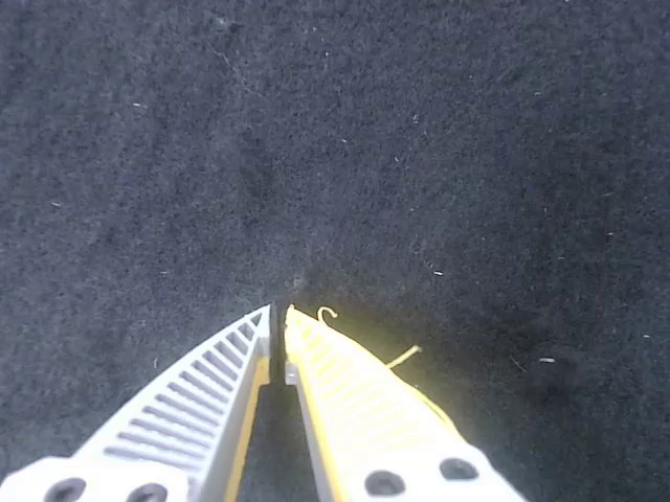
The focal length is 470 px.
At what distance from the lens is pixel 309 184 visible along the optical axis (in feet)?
0.440

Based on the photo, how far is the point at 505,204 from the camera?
5.41 inches

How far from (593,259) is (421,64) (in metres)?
0.076

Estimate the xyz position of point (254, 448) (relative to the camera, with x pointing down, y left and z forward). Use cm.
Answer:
(5.5, 1.9, 12.9)

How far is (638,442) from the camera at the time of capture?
13.7cm

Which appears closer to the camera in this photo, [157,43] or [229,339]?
[229,339]

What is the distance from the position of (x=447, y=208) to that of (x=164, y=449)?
96mm

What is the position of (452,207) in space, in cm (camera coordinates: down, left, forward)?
(-1.0, -3.7, 13.6)

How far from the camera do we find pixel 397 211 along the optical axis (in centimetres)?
13.5

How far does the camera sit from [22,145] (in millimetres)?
130

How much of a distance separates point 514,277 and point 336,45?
0.084 meters

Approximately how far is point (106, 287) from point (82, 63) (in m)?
0.062

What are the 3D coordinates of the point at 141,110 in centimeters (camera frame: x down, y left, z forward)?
(-3.7, 5.0, 13.2)

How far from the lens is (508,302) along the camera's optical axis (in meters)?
0.136

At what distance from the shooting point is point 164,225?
13.1cm

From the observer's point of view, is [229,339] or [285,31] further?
[285,31]

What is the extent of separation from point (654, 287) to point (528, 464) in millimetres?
64

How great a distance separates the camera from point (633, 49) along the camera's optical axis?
143 mm

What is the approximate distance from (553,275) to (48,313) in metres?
0.141

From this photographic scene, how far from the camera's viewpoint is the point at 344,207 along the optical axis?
134mm

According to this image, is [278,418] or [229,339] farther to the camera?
[278,418]
